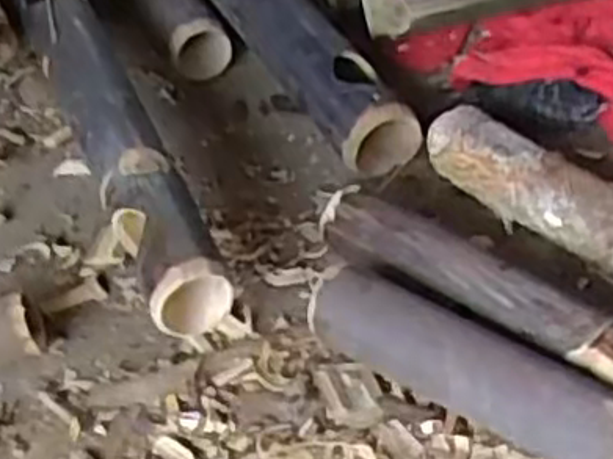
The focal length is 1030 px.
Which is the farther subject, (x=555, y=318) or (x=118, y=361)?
(x=118, y=361)

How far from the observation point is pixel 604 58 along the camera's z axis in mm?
906

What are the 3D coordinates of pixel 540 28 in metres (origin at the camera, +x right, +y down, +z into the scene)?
(0.220, -0.189, 0.965)

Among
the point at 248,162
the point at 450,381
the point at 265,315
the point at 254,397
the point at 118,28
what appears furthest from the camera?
the point at 118,28

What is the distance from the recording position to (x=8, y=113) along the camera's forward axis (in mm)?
1038

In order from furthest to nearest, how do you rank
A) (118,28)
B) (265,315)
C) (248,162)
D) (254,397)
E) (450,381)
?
(118,28)
(248,162)
(265,315)
(254,397)
(450,381)

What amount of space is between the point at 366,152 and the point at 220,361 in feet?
0.792

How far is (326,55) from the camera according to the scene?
914 millimetres

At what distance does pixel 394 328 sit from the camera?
0.681 metres

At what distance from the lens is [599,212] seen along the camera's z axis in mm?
741

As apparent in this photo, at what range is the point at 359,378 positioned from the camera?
71.4 cm

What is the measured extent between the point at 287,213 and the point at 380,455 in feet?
0.882

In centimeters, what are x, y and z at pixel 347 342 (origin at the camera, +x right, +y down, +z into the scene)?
(2.8, 7.7, 70.4)

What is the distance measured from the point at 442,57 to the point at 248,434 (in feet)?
1.559

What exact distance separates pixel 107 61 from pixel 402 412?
16.25 inches

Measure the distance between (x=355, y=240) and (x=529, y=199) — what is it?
0.455 ft

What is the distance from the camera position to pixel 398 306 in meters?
0.697

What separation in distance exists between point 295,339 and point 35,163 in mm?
346

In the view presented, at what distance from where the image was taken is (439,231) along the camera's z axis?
753 mm

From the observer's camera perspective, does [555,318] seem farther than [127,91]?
No

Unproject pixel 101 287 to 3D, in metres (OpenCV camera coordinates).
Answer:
(-0.163, 0.046, 0.827)

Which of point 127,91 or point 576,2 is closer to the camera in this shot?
point 127,91

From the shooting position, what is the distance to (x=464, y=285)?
0.705 m
